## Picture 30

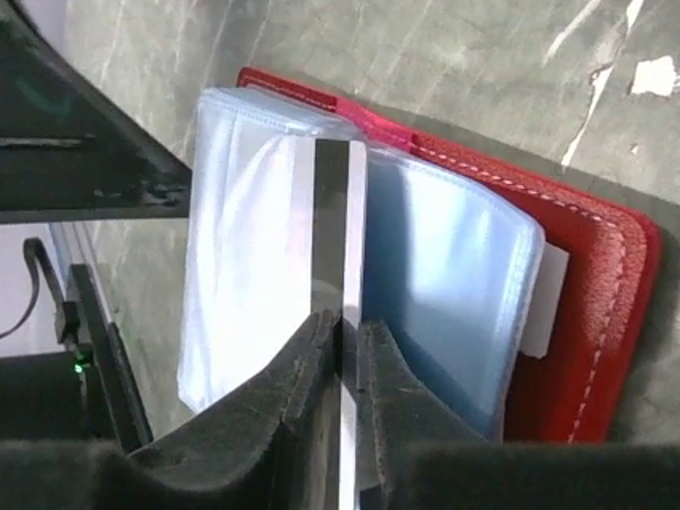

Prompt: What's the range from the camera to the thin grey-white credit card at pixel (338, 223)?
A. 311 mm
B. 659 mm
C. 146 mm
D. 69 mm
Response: C

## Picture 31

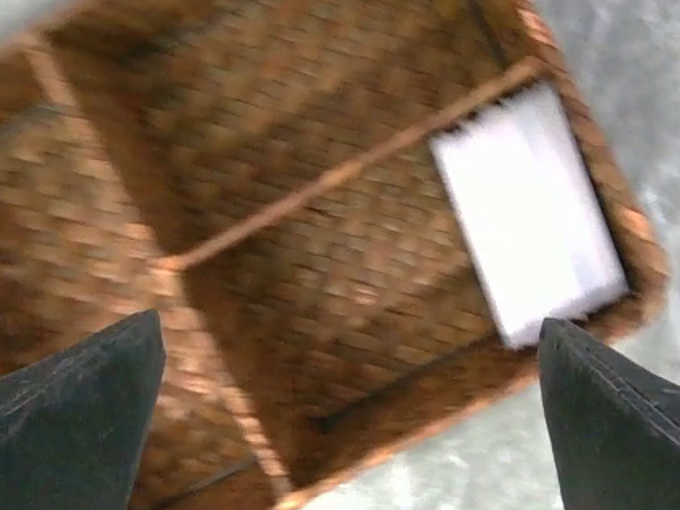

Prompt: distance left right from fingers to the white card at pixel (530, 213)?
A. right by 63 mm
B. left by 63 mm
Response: A

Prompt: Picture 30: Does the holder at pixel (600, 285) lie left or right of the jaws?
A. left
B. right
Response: B

